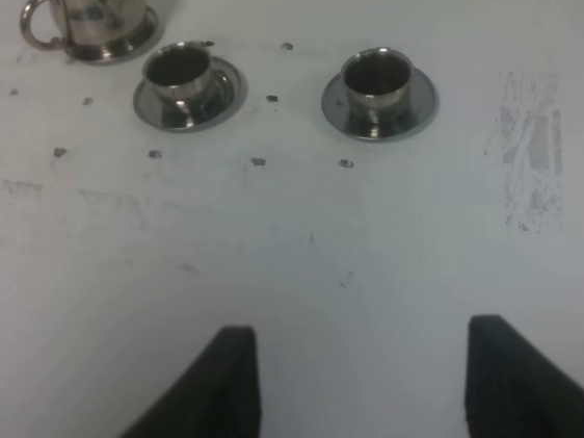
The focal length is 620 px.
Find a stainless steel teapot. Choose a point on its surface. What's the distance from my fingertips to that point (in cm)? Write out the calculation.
Where the fingertips would meet: pixel (354, 353), depth: about 12.0 cm
Stainless steel teapot: pixel (102, 17), depth: about 56.8 cm
Ahead = object depth - fingertip depth = 56.8 - 12.0 = 44.8 cm
Right of the fingertips: about -20.9 cm
Down from the fingertips: about -18.8 cm
Straight-line distance = sqrt(ahead^2 + right^2 + down^2) = sqrt(44.8^2 + (-20.9)^2 + (-18.8)^2) = 52.9 cm
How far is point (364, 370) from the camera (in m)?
0.378
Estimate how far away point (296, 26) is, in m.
0.614
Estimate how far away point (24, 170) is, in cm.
51.8
